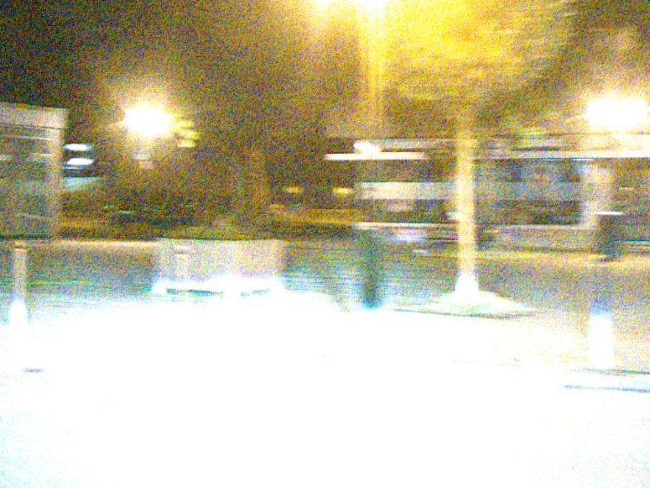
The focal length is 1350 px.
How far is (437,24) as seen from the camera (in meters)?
16.3

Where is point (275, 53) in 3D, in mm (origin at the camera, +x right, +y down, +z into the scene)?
(-1456, -5317, 39593)

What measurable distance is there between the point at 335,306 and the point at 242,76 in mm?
20233

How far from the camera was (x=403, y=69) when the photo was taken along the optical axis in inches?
651

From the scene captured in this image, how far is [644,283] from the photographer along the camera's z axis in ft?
74.3

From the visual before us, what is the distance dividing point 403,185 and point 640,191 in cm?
727

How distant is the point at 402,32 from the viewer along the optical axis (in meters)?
16.8

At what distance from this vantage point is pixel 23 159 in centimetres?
3578

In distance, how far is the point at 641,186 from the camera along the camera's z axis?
39.7 metres

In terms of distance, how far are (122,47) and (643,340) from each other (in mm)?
24438

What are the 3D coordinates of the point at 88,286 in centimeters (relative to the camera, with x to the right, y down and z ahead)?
(-337, 58, 1915)

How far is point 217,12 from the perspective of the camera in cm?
3559

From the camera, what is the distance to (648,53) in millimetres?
31789

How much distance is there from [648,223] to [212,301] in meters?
25.0

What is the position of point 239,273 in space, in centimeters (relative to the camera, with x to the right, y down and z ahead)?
(-112, 36, 1760)

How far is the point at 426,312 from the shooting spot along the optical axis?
16097 mm

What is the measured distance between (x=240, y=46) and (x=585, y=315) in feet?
65.5
